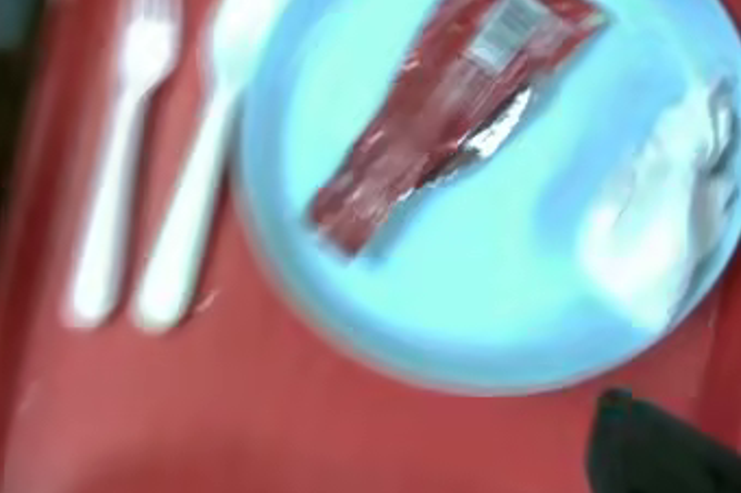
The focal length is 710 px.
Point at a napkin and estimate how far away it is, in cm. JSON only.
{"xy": [665, 214], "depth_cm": 23.9}
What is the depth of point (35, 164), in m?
0.311
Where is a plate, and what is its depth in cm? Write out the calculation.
Position in the image: (458, 271)
Edge pixels: (275, 29), (729, 257)
Span in the image = sqrt((729 - 275)**2 + (257 - 29)**2) = 508 px
Real span ~ 17.9 cm
Depth = focal length * real span / span in the image = 710 * 17.9 / 508 = 25.0 cm
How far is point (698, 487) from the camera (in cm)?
7.1
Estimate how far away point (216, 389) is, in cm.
29.2
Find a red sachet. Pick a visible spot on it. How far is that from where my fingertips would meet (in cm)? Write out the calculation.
Where the fingertips would meet: pixel (275, 419), depth ~ 9.5 cm
Red sachet: pixel (447, 97), depth ~ 26.4 cm
Ahead = object depth - fingertip depth = 26.4 - 9.5 = 16.9 cm
Right of the fingertips ~ 6.4 cm
Down from the fingertips ~ -5.8 cm
Straight-line distance = sqrt(ahead**2 + right**2 + down**2) = sqrt(16.9**2 + 6.4**2 + (-5.8)**2) = 19.0 cm
